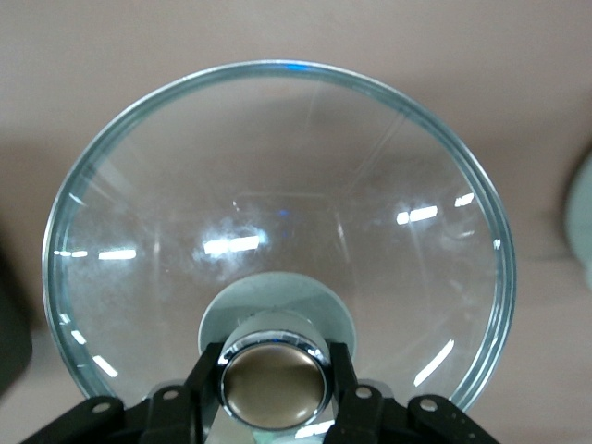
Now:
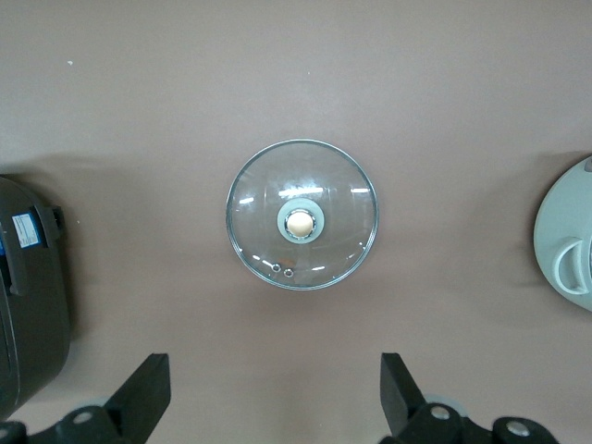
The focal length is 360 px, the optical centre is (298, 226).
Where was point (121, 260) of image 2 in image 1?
hidden
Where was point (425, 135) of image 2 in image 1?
[434, 65]
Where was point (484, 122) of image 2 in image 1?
[528, 36]
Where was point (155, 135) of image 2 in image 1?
[56, 96]
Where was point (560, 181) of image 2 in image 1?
out of view
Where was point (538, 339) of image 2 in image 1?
[567, 313]
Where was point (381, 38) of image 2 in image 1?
out of view
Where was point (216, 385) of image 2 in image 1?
hidden
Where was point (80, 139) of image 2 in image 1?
out of view
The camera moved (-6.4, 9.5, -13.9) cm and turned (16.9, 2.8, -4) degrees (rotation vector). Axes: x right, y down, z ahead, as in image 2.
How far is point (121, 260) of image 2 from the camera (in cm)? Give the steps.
Same point in image 1: hidden, so can't triangulate
Estimated depth ≈ 58.5 cm
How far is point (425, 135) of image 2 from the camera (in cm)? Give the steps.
Same point in image 1: (434, 65)
Lens distortion: small
With the camera's turn undone = (434, 65) rotated by (-16.9, -2.8, 4) degrees = (411, 190)
Disparity in y = 190 - 135 = 55 px
Pixels from centre = 190 - 226 = -36 px
Depth = (focal length · move down - pixels from centre · move ahead) / disparity = (360 · 9.5 - (-36) · (-13.9)) / 55 = (3420 - 500.4) / 55 = 2919.6 / 55 = 53.1 cm
